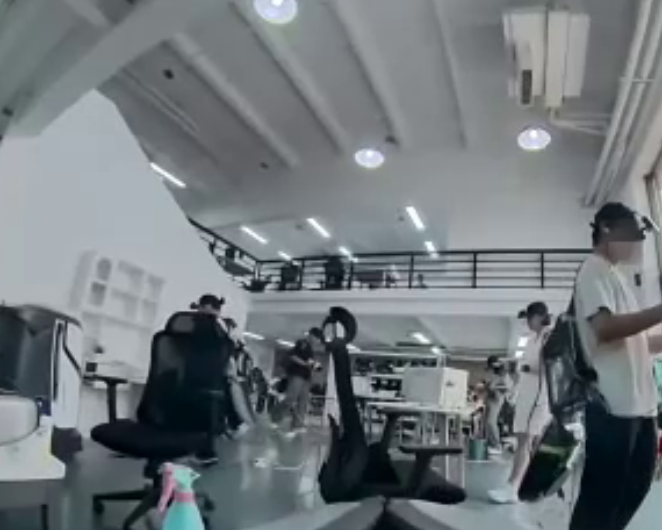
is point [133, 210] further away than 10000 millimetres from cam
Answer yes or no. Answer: No
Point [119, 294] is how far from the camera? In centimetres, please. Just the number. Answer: 387.9
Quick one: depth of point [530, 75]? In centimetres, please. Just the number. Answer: 387.7
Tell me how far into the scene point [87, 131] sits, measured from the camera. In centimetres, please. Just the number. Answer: 371.6
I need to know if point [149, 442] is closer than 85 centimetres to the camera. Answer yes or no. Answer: No
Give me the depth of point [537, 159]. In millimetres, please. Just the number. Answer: 6114
